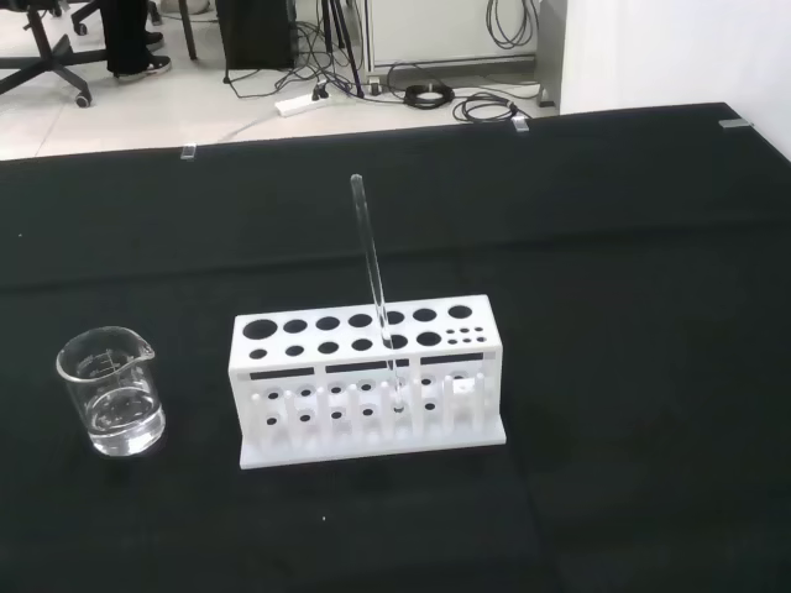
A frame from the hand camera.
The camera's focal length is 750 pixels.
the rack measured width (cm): 13.0
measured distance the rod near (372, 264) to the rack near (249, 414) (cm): 17.5
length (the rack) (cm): 22.7
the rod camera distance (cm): 58.6
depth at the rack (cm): 64.4
